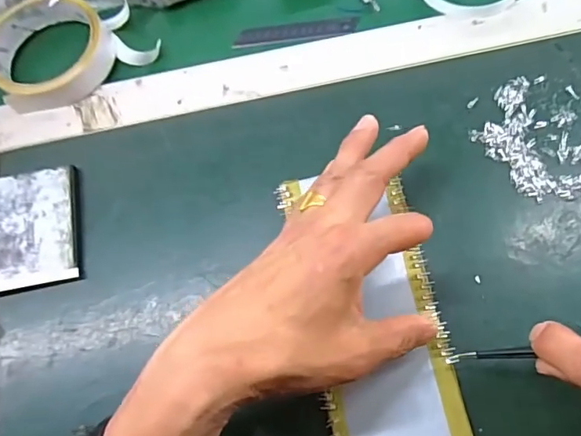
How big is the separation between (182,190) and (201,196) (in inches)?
0.57

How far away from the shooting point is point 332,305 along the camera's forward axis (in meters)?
0.224

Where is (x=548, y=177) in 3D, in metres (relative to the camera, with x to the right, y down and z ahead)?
(0.182, -0.028, 0.316)

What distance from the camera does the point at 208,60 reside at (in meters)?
0.413

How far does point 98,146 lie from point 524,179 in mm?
314

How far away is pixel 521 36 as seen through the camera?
0.357 metres

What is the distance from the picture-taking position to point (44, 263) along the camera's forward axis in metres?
0.356

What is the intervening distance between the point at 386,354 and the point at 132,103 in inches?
11.01

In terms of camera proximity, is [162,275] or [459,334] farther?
[162,275]

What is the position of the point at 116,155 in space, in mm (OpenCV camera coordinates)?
(-125, -45, 385)

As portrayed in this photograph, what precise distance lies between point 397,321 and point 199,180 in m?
0.185

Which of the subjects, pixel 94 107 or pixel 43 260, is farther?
pixel 94 107

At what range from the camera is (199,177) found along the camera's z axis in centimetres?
36.6

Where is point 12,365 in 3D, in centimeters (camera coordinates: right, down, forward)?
(-17.6, 9.6, 34.1)

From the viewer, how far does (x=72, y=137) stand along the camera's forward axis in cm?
39.7

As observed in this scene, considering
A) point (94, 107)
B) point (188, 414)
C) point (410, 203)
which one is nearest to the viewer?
point (188, 414)

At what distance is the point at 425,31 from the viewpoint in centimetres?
37.2

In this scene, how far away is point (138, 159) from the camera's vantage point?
1.248ft

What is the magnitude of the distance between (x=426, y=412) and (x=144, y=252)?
21.4 cm

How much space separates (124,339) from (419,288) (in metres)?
0.196

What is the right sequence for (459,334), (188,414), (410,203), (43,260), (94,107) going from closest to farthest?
(188,414)
(459,334)
(410,203)
(43,260)
(94,107)

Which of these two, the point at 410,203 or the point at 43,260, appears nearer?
the point at 410,203

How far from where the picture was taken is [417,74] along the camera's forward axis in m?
0.364
